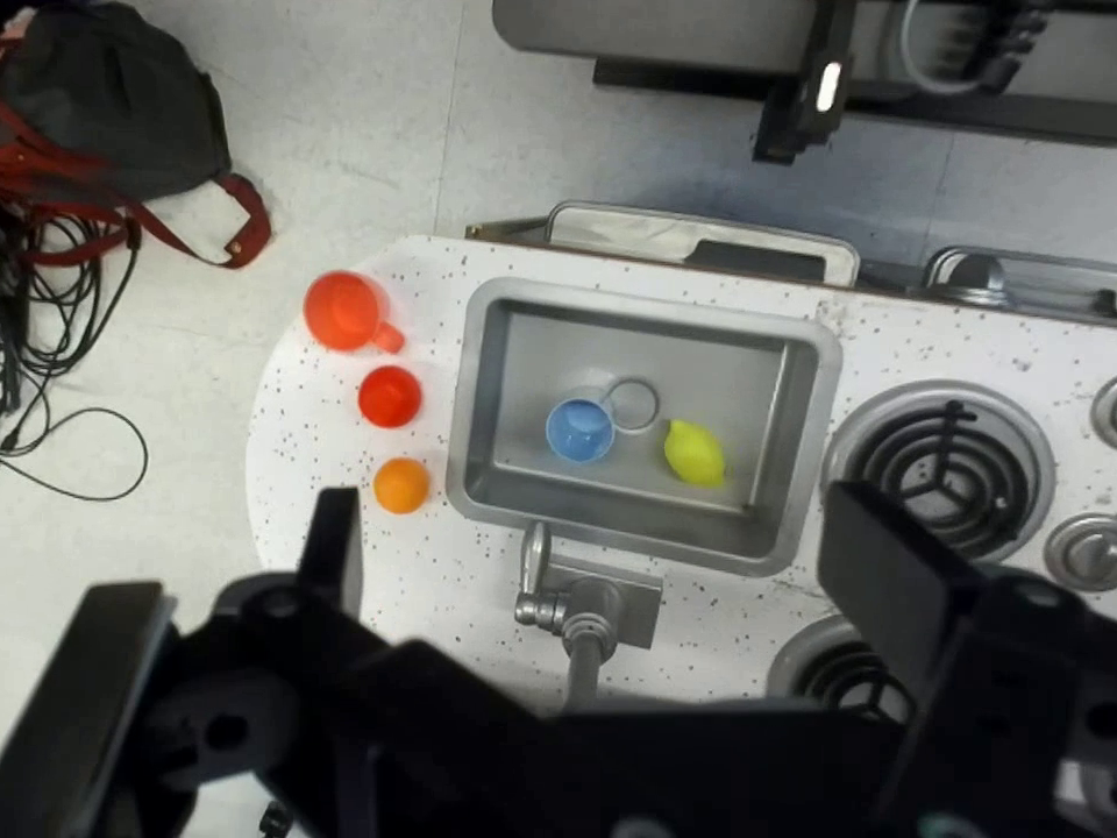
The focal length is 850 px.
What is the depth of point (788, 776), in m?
0.086
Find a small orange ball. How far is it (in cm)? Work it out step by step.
Location: (400, 485)
Opposite edges: (372, 485), (431, 485)
Size in pixels = 431 - 372 = 59 px
Real size ≈ 4.3 cm
Depth = focal length * real size / size in pixels = 850 * 4.3 / 59 = 61.9 cm
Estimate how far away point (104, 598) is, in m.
0.113
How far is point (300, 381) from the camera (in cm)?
66.9
